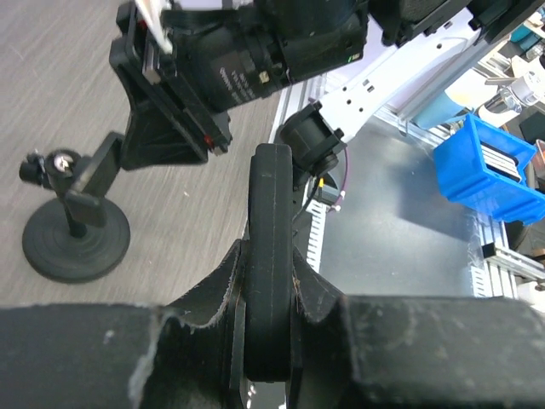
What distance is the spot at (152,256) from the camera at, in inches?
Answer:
16.8 inches
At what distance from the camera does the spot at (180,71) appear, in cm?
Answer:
18.7 centimetres
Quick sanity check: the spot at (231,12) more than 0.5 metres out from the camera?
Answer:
Nope
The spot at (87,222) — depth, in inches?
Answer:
10.0 inches
